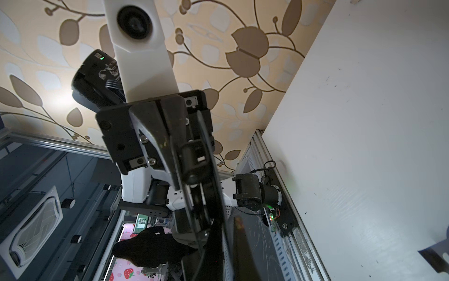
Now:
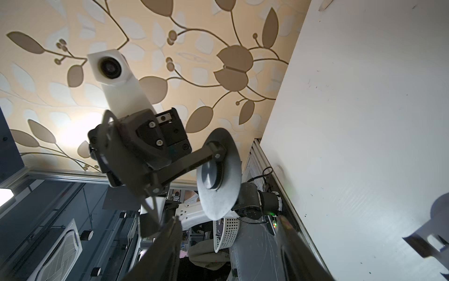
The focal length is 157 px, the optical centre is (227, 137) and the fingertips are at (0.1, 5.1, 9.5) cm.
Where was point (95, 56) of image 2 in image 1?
[116, 6]
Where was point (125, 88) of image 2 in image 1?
[148, 58]
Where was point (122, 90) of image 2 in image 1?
[144, 59]
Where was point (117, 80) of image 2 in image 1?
[145, 46]
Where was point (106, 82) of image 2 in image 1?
[123, 44]
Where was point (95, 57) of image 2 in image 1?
[116, 6]
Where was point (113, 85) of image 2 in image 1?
[130, 51]
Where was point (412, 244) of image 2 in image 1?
[427, 258]
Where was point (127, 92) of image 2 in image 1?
[150, 63]
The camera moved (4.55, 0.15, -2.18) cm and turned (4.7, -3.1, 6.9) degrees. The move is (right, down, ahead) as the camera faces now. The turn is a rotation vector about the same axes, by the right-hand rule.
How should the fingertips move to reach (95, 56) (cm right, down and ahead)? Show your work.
In image 1: (116, 6)
Lens distortion: small
Without the rotation = (116, 6) rotated by (-4.7, 3.1, -6.9) degrees = (121, 43)
Parallax in x = 121 - 95 = 26 px
Pixels from centre = 121 - 227 = -106 px
Depth = (focal length * move right - pixels from centre * move ahead) / parallax = (157 * 4.55 - (-106) * (-2.18)) / 26 = (714.35 - 231.08) / 26 = 483.27 / 26 = 18.6 cm
Right of the camera ~ -15.8 cm
Down from the camera ~ -9.0 cm
Offset = (right, down, depth) - fingertips = (-15.8, -9.0, 18.6) - (0.1, 5.1, 9.5) = (-15.9, -14.1, 9.1) cm
Between the fingers? no
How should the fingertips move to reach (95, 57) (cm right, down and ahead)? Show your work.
In image 1: (116, 6)
Lens distortion: small
Without the rotation = (116, 6) rotated by (-4.7, 3.1, -6.9) degrees = (121, 43)
Parallax in x = 121 - 95 = 26 px
Pixels from centre = 121 - 227 = -106 px
Depth = (focal length * move right - pixels from centre * move ahead) / parallax = (157 * 4.55 - (-106) * (-2.18)) / 26 = (714.35 - 231.08) / 26 = 483.27 / 26 = 18.6 cm
Right of the camera ~ -15.8 cm
Down from the camera ~ -8.9 cm
Offset = (right, down, depth) - fingertips = (-15.8, -8.9, 18.6) - (0.1, 5.1, 9.5) = (-15.9, -14.0, 9.1) cm
Between the fingers? no
